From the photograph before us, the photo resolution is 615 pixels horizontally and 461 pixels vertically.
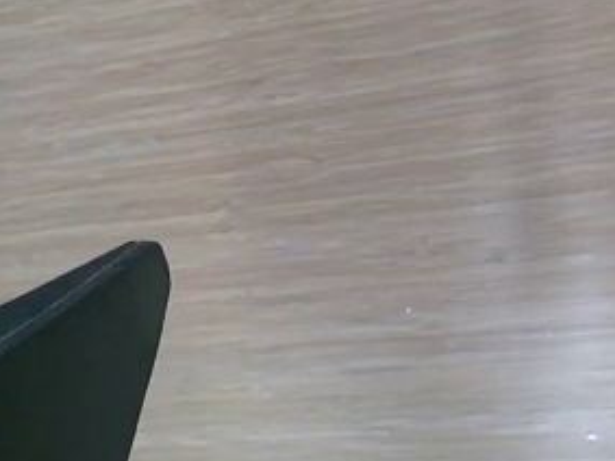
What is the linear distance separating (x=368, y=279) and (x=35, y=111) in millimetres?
217

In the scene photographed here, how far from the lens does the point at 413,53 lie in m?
0.407

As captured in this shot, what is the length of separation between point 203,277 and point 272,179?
0.064m

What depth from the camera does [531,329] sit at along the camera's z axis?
38.8 cm

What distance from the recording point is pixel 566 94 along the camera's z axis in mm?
378

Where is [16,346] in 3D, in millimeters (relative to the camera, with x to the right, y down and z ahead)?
(-32, 13, 102)

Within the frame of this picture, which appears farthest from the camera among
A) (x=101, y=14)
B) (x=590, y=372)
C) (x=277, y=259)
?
(x=101, y=14)

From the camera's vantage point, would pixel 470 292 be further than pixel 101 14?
No

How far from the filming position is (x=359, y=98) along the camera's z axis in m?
0.419

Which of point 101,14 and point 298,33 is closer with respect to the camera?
point 298,33

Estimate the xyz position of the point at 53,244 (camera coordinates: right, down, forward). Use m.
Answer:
(-0.139, 0.007, 0.493)

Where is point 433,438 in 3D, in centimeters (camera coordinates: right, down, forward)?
(6.1, 9.8, 40.8)

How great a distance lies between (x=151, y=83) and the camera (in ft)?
1.531

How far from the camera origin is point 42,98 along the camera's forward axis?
0.495m

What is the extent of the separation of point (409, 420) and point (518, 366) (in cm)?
6.0

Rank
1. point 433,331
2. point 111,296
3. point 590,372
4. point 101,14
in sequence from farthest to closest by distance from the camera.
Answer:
1. point 101,14
2. point 433,331
3. point 590,372
4. point 111,296

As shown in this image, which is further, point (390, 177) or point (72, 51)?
point (72, 51)

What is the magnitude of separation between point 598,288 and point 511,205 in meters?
0.054

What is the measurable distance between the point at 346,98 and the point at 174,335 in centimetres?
15.4

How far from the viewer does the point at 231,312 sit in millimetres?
450

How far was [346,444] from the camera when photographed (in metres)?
0.426

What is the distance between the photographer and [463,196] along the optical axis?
399 millimetres

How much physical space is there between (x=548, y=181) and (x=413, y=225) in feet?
0.223
